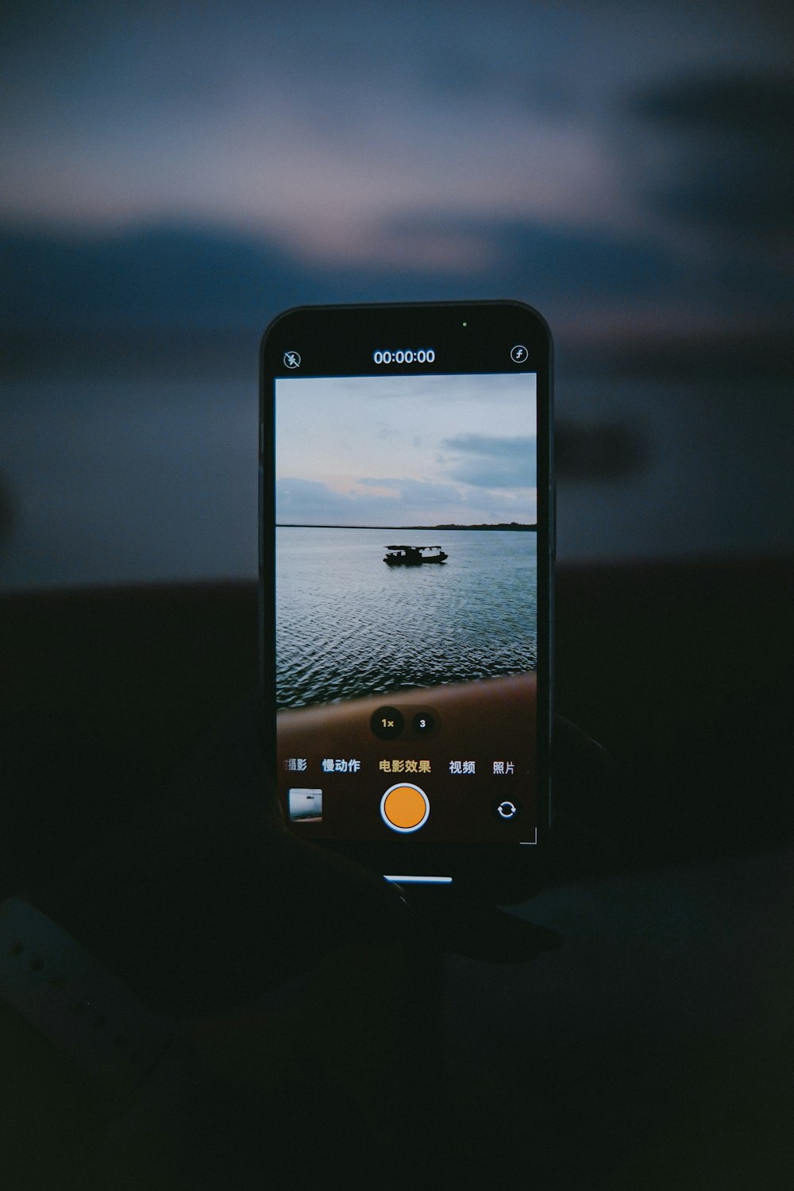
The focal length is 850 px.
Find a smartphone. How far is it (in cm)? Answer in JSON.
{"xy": [412, 587], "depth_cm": 22.0}
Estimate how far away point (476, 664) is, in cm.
21.2
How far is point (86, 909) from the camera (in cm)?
19.1
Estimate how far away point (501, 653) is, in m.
0.210
